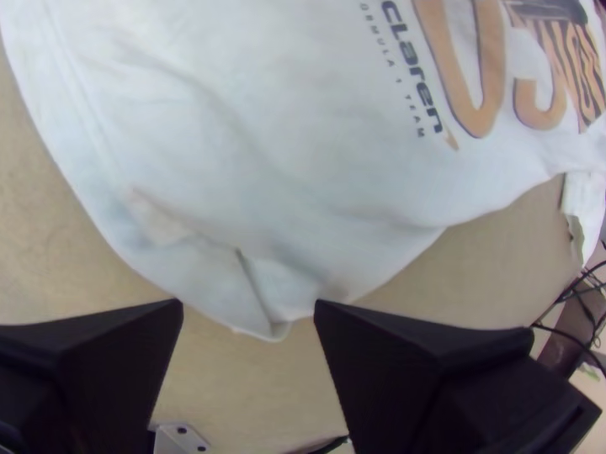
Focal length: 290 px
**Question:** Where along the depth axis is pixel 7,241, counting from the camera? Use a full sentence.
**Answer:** From where the picture was taken, pixel 7,241 is about 9.3 cm away.

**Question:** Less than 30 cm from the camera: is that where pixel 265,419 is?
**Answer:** yep

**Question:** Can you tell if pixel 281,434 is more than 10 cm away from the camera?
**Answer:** yep

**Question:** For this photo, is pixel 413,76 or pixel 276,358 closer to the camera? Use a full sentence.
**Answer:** Looking at pixel 413,76 and pixel 276,358, the camera sits closer to pixel 413,76.

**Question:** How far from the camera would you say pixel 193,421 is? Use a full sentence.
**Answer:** Pixel 193,421 sits 17.6 cm from the camera.

